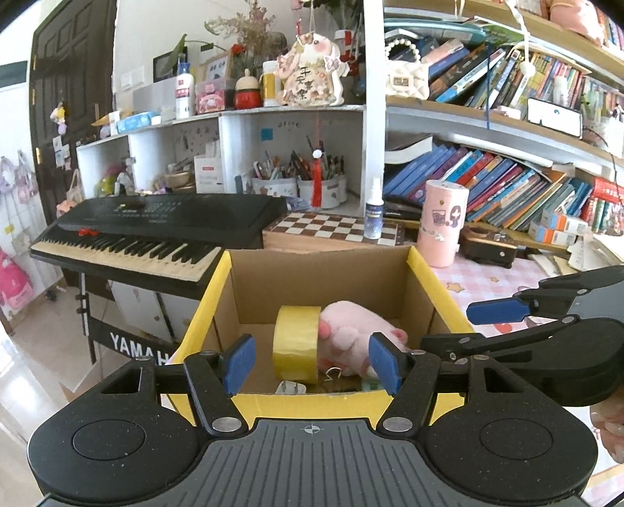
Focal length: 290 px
Scanning upward from the bottom edge of the image, which of the small spray bottle at 373,213 or the yellow tape roll do you hit first? the yellow tape roll
If this photo were printed as a transparency, would the pink cylinder at 445,204 appear on the right or left when viewed face-up? right
If a ripple spread out evenly in all directions from the camera, which object would it pass first, the small spray bottle at 373,213 or the yellow tape roll? the yellow tape roll
